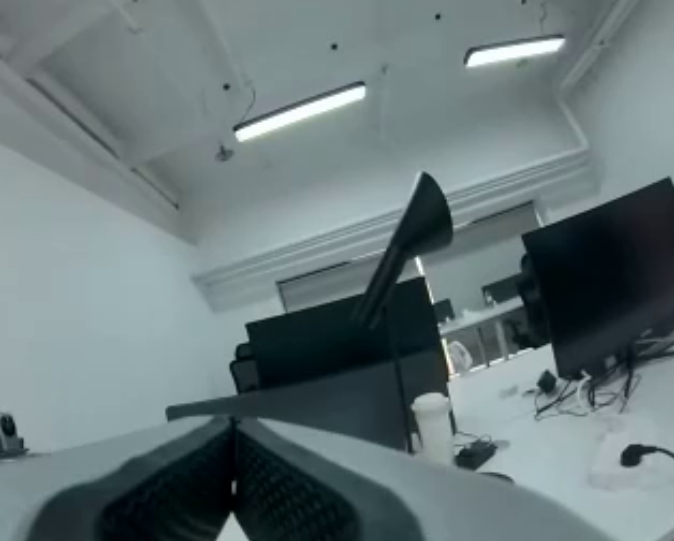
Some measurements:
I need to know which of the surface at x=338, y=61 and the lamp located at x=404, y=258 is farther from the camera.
The surface at x=338, y=61.
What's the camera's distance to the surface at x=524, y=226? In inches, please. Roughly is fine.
About 171 inches.
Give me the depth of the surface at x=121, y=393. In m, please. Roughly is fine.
About 1.67 metres.
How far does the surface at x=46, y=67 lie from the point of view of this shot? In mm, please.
About 1622 millimetres.
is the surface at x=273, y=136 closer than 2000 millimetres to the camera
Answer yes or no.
No.
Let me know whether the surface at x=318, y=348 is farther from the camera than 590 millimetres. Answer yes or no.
Yes.
